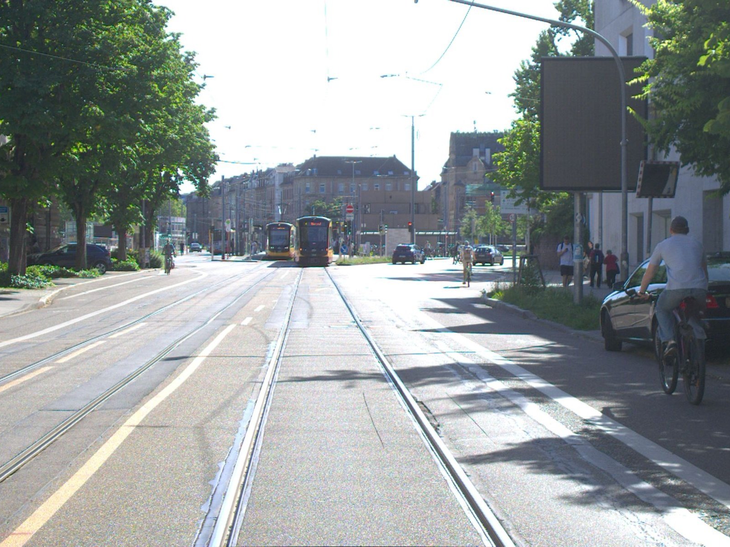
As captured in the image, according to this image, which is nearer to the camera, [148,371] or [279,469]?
[279,469]

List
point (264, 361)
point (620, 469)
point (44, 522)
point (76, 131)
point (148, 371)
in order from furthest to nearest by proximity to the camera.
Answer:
point (76, 131) → point (264, 361) → point (148, 371) → point (620, 469) → point (44, 522)

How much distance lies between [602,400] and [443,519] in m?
6.78

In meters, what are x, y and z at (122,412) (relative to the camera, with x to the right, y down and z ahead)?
(-2.15, 1.23, 13.85)

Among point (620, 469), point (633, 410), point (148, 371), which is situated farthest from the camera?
point (148, 371)

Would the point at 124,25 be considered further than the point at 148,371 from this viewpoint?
Yes

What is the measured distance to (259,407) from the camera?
1471 cm

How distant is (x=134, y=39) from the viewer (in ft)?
170

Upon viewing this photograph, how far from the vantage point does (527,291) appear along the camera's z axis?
40.5 meters

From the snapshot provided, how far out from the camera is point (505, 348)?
73.2 ft

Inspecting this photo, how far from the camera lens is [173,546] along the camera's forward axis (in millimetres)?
7761

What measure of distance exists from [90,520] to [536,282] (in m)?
35.2

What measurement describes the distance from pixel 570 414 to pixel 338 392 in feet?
10.2

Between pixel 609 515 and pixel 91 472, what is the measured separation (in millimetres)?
3544

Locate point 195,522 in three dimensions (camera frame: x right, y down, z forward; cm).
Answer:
(-92, 134, 843)

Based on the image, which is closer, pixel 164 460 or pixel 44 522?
pixel 44 522

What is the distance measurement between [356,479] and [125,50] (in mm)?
43164

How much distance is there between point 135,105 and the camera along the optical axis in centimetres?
5420

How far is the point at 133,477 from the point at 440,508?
7.32 ft

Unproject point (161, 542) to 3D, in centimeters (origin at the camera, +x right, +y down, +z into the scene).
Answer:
(-103, 136, 792)

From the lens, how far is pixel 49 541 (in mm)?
7949

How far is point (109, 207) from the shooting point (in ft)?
236

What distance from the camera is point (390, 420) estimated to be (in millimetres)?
13401
